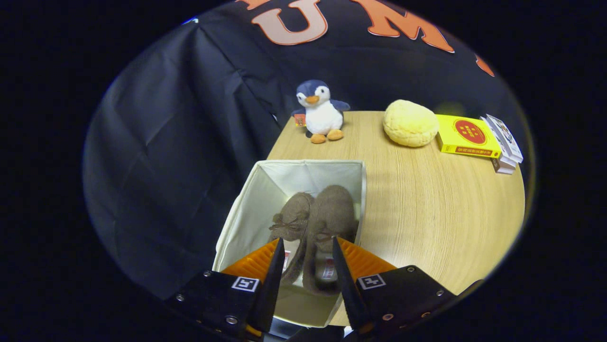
the spot at pixel [207, 180] depth estimate: 24.2 in
the spot at pixel [253, 240] to the spot at pixel [197, 158] dist: 21.8 in
spatial distance the spot at pixel [216, 89] to the spot at pixel [302, 93]: 21.1 in
foreground pick, the spot at pixel [216, 89] vs the spot at pixel [302, 93]: the spot at pixel [302, 93]
